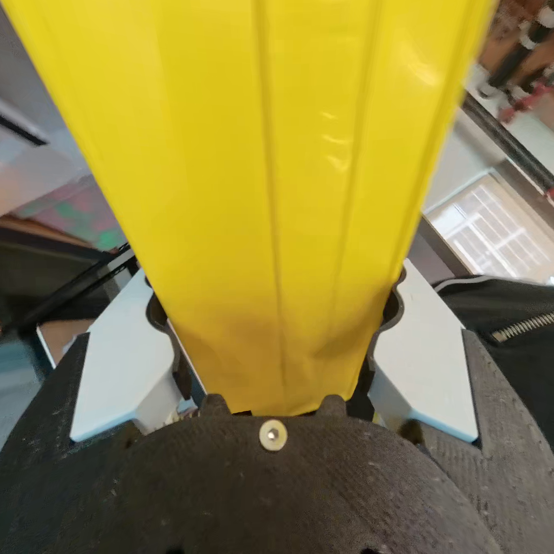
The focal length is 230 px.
Say whether the point at (302,164) is located less than 10 centimeters from the camera that shot this. (yes/no) Answer: yes
Say whether the point at (390,459) is located less than 7 centimeters from the camera that shot this. (yes/no) Answer: yes
Say whether the point at (40,391) is located less than 5 centimeters from the camera that shot this. (yes/no) Answer: no
Say whether the point at (340,220) is located less than 20 centimeters from the camera that shot this. (yes/no) Answer: yes
Say whether the point at (1,52) is located less than 25 centimeters from the camera that shot this. (yes/no) Answer: no
Say whether the point at (34,120) is located less than 110 centimeters from the camera that shot this. (yes/no) Answer: yes
